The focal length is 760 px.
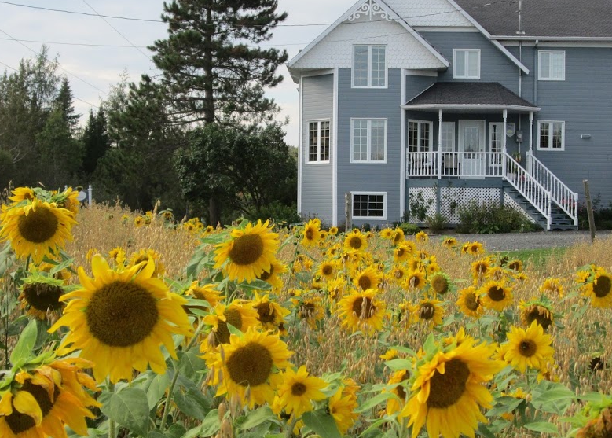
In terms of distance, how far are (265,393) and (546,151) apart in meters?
25.9

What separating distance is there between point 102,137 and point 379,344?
47.0m

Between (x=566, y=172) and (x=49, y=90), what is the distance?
1427 inches

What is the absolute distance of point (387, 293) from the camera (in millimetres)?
5259

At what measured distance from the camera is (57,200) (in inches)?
112

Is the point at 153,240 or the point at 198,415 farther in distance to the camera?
the point at 153,240

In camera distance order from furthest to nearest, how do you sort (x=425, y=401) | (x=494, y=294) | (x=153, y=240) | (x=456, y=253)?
(x=456, y=253) → (x=153, y=240) → (x=494, y=294) → (x=425, y=401)

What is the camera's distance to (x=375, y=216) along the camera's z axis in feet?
83.1

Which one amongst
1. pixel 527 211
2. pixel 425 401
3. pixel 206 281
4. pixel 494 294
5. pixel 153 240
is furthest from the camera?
pixel 527 211

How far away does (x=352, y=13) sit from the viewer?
2454cm

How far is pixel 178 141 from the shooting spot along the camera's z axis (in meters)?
36.9

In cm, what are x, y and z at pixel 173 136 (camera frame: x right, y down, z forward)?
(-645, -401, 3681)

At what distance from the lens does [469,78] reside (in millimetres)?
25897

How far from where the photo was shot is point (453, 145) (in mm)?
26090

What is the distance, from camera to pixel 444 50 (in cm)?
2584

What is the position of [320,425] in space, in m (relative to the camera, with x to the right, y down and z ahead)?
(0.03, 0.46, 1.72)

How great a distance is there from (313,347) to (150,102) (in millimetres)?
32514

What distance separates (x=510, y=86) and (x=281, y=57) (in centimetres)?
1269

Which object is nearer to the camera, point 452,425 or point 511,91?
point 452,425

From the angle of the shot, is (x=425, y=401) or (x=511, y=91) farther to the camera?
(x=511, y=91)

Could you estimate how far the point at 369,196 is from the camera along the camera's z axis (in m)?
25.5

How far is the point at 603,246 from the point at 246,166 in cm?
1832

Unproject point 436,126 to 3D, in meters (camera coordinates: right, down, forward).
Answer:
(4.52, -3.19, 26.27)
